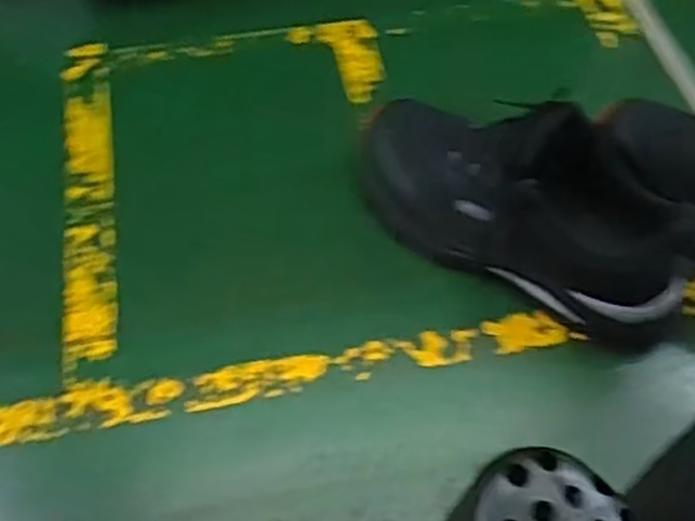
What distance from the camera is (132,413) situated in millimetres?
648

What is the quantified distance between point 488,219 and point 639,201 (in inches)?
4.63

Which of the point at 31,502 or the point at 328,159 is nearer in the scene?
the point at 31,502

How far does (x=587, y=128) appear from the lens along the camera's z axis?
626 millimetres

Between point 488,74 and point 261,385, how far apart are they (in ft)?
1.56

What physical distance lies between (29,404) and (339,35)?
0.51 metres

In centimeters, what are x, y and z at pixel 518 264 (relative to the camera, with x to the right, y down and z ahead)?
(14.0, 0.3, 66.8)

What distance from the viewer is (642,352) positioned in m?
0.69

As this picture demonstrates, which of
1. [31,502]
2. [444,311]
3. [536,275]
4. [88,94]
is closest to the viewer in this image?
[31,502]

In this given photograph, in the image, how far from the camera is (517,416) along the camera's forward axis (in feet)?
2.18

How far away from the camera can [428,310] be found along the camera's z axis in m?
0.77

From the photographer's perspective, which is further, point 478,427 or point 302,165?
point 302,165

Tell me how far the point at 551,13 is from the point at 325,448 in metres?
0.58

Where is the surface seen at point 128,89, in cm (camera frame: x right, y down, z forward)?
(-23.0, -18.0, 85.0)

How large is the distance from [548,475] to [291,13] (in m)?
0.71

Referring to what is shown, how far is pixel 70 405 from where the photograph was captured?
64.5 cm

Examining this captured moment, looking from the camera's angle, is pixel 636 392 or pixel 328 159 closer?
pixel 636 392

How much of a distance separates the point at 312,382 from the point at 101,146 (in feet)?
1.11

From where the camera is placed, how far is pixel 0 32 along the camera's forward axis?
2.971ft

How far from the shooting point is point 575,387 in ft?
2.22

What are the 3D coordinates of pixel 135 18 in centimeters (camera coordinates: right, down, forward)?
(-24.6, -28.1, 94.4)

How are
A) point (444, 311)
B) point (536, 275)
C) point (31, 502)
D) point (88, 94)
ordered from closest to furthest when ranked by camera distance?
point (31, 502) < point (536, 275) < point (444, 311) < point (88, 94)

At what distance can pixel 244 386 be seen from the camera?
0.66 metres
